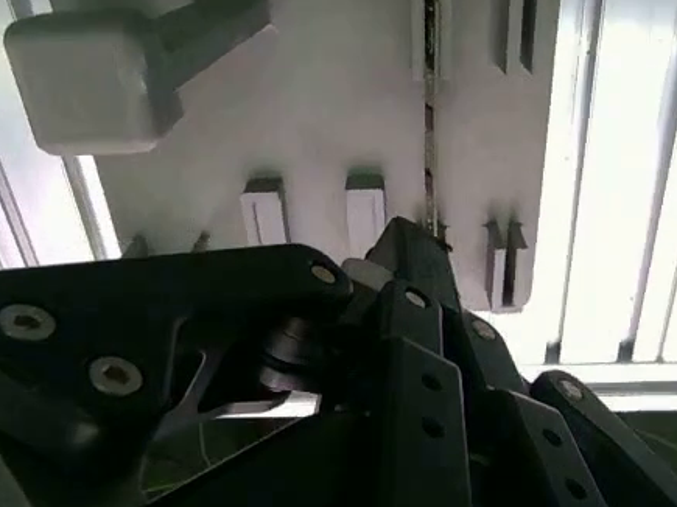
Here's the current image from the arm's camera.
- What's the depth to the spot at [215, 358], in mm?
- I'd say 102 mm.
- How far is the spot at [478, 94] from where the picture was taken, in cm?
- Roughly 26.5 cm.
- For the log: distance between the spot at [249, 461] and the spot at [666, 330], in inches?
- My estimate is 12.2 in.
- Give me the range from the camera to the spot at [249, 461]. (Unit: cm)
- Looks like 7.6 cm.
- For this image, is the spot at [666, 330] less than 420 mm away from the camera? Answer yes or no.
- Yes.
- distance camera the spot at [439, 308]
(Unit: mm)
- Looks like 130 mm.
